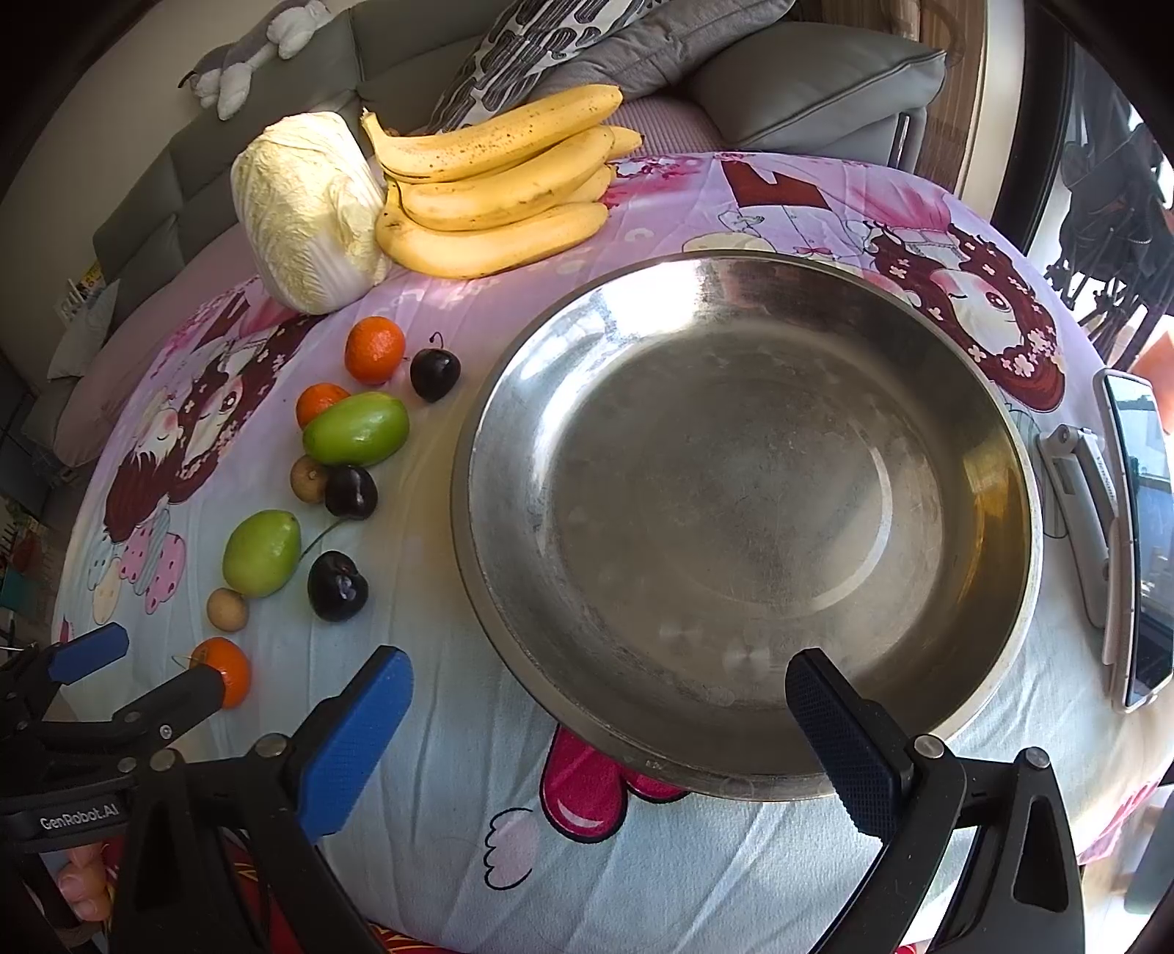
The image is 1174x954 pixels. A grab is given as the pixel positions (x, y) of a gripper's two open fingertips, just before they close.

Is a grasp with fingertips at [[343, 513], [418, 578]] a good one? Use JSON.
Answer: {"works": false, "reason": "misses"}

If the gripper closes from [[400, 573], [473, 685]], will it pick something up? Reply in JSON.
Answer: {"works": false, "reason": "misses"}

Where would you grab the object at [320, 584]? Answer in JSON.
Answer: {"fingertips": [[322, 646], [367, 541]]}

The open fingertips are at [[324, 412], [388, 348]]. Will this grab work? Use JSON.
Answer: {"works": false, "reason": "finger_hits_object"}

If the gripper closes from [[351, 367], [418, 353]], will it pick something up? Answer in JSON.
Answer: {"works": true}

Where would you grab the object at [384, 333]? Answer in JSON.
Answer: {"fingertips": [[343, 393], [423, 331]]}

